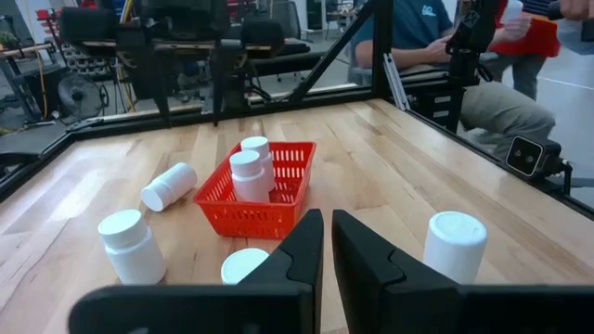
### Would moving the white cap at [246, 259] a bit to the right, as the camera sees it, bring it sideways closer to the bottle at [133, 250]?
1: yes
2: no
2

### Explaining to a person looking back at the camera: is the bottle at [133, 250] on their right or left relative to the white cap at [246, 259]?
1: right
2: left
1

